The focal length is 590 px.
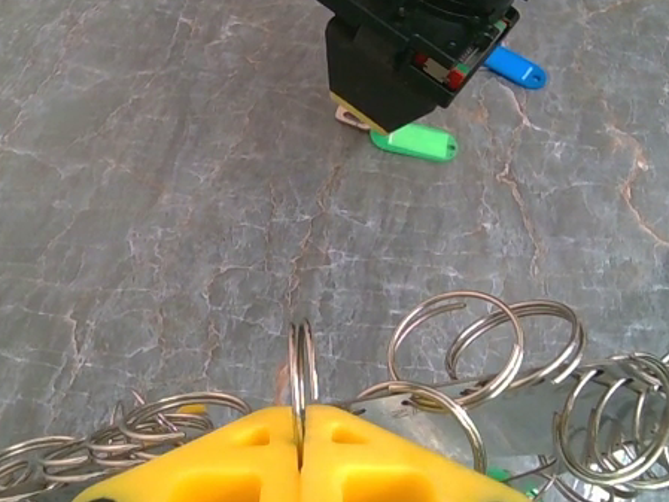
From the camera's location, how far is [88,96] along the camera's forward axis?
0.319 meters

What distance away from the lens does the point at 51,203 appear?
279mm

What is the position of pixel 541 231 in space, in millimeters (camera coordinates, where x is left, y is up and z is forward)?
(-103, 10, 302)

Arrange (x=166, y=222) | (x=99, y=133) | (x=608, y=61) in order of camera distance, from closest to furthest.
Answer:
1. (x=166, y=222)
2. (x=99, y=133)
3. (x=608, y=61)

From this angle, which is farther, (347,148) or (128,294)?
(347,148)

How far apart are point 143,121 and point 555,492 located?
10.32 inches

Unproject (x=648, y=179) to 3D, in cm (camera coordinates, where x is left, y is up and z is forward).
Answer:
(-17.1, 3.9, 32.8)

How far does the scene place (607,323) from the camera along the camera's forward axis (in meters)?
0.277

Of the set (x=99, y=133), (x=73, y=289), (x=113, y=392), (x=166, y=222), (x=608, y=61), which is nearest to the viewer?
(x=113, y=392)

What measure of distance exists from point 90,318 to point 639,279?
0.842 feet

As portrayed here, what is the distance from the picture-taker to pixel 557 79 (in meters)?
0.367

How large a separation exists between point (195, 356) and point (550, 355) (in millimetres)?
154

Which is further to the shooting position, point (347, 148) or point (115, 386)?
point (347, 148)

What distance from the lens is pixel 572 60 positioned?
0.378 meters

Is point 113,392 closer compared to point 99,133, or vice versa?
point 113,392

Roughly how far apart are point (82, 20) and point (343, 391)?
28.3 cm

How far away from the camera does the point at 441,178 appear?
1.030 ft

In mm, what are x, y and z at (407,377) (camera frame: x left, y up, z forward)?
(-31, -54, 256)

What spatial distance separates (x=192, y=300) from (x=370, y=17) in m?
0.141

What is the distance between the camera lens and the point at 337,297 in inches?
10.61

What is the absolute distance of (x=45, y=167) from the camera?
290 millimetres

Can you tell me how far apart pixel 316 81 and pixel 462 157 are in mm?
97

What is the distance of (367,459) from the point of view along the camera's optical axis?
0.247 ft
